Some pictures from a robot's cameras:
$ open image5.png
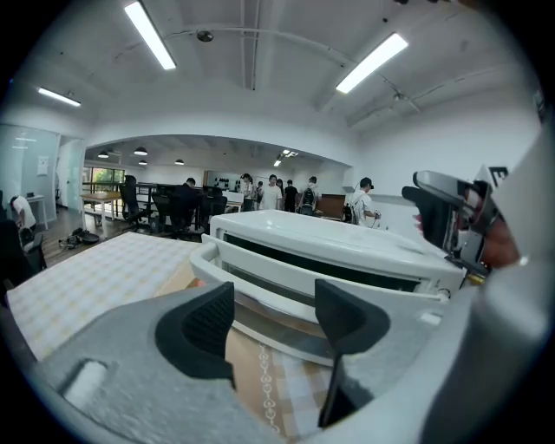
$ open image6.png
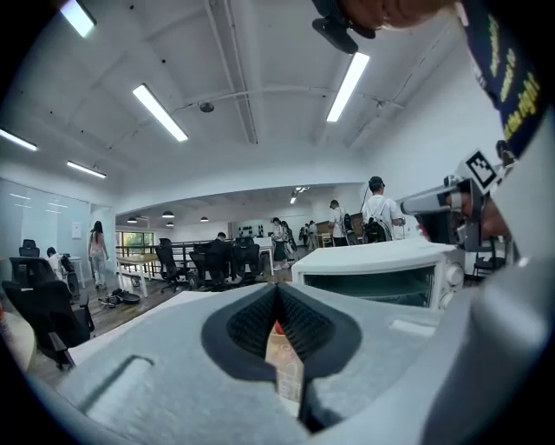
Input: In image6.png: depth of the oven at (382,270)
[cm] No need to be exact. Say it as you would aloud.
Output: Twenty-two centimetres.
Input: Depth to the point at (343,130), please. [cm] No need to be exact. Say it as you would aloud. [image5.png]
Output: Two hundred sixty-five centimetres.
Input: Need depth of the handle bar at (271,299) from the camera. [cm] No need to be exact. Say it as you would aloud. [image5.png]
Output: Ten centimetres.
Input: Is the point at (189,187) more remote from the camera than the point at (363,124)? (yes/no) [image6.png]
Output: Yes.
